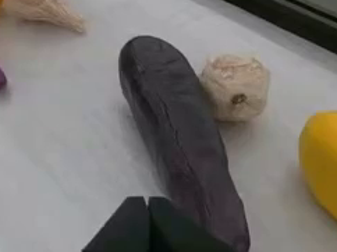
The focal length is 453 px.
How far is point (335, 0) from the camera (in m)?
2.047
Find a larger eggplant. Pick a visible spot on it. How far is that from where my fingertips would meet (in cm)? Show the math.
Where the fingertips would meet: pixel (149, 211), depth ~ 10.9 cm
Larger eggplant: pixel (183, 139), depth ~ 22.3 cm
Ahead = object depth - fingertip depth = 22.3 - 10.9 = 11.4 cm
Right of the fingertips ~ 2.8 cm
Down from the fingertips ~ -1.6 cm
Straight-line distance = sqrt(ahead**2 + right**2 + down**2) = sqrt(11.4**2 + 2.8**2 + (-1.6)**2) = 11.8 cm
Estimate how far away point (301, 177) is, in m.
0.245
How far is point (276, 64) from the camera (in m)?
0.315
